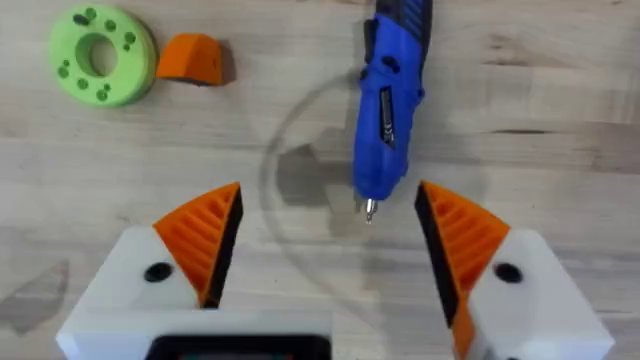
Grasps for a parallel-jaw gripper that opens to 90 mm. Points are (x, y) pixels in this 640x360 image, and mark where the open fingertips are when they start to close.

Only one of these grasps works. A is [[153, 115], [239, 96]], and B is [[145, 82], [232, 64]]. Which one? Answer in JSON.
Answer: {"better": "B", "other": "misses"}

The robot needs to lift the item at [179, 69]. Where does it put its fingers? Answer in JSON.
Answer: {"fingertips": [[148, 66], [223, 53]]}

